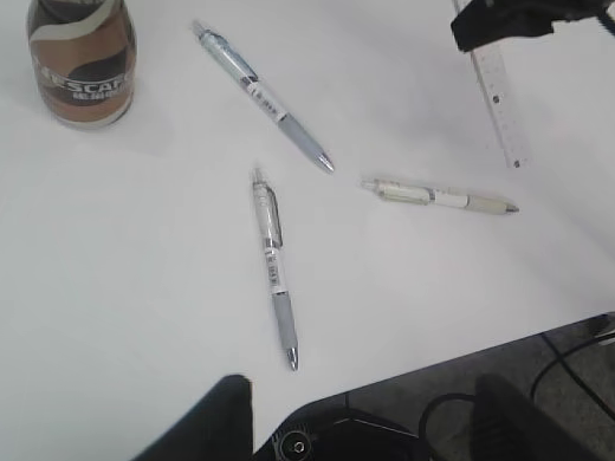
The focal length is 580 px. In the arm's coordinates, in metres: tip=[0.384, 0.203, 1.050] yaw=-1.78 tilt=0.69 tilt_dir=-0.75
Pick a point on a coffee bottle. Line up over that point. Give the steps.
Coffee bottle: at (83, 44)
Spot straight below the gripper: (185, 395)
Error right in the image: about -0.074 m
Error up in the image: about 0.181 m
Image right, in the arm's axes = (cos(yaw), sin(yaw)) = (cos(-1.78), sin(-1.78)) = (-0.208, -0.978)
Image up, in the arm's axes = (-sin(yaw), cos(yaw)) = (0.978, -0.208)
Move = error right * image right + error up * image up = -0.074 * (-0.208, -0.978) + 0.181 * (0.978, -0.208) = (0.192, 0.035) m
Target = tip + move = (0.384, 0.203) + (0.192, 0.035) = (0.576, 0.238) m
Distance to move = sqrt(0.192^2 + 0.035^2) = 0.195 m
Already lined up (within 0.02 m)? 0.195 >= 0.02, so no
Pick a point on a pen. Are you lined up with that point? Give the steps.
Pen: at (214, 44)
Spot straight below the gripper: (185, 395)
Error right in the image: about 0.005 m
Error up in the image: about 0.256 m
Image right, in the arm's axes = (cos(yaw), sin(yaw)) = (cos(-1.78), sin(-1.78)) = (-0.208, -0.978)
Image up, in the arm's axes = (-sin(yaw), cos(yaw)) = (0.978, -0.208)
Move = error right * image right + error up * image up = 0.005 * (-0.208, -0.978) + 0.256 * (0.978, -0.208) = (0.249, -0.058) m
Target = tip + move = (0.384, 0.203) + (0.249, -0.058) = (0.633, 0.145) m
Distance to move = sqrt(0.249^2 + (-0.058)^2) = 0.256 m
Lined up (within 0.02 m)? 0.256 >= 0.02, so no
